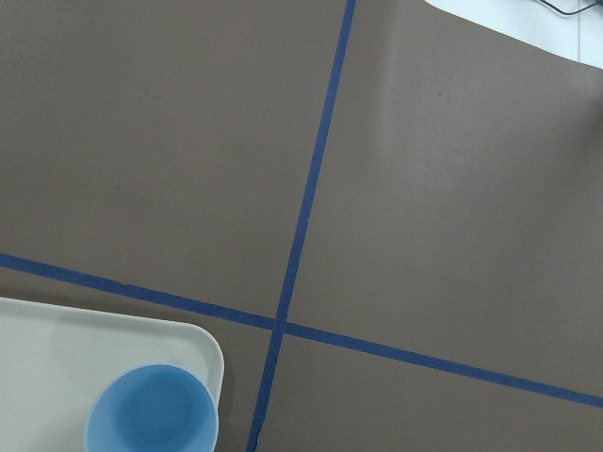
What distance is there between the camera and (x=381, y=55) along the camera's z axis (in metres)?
0.476

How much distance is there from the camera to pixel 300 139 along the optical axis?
42.7 cm

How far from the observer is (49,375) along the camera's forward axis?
0.323 meters

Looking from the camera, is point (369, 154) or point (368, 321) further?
point (369, 154)

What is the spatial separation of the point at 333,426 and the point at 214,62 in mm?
350

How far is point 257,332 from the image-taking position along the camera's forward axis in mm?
370

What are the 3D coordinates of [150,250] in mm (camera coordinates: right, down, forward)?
(-127, 19, 367)

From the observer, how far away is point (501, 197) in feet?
1.532

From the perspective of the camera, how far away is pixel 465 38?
1.682 feet

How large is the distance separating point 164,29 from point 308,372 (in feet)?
1.138

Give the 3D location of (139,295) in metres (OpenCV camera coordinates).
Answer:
(-0.132, 0.054, 0.356)

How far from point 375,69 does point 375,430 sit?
1.172 ft

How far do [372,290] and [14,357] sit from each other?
292 mm

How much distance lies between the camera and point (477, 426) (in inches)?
15.60

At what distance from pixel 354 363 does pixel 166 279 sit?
6.97 inches

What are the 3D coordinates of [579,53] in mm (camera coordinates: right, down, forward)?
(450, -284, 705)

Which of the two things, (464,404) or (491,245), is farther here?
(491,245)

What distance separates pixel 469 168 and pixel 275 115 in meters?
0.213

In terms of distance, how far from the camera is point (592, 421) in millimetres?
426

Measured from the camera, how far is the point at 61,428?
316 mm

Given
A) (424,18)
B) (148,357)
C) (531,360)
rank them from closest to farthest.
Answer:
1. (148,357)
2. (531,360)
3. (424,18)

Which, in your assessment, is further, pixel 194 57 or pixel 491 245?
pixel 491 245

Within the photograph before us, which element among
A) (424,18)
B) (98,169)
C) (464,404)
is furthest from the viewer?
(424,18)
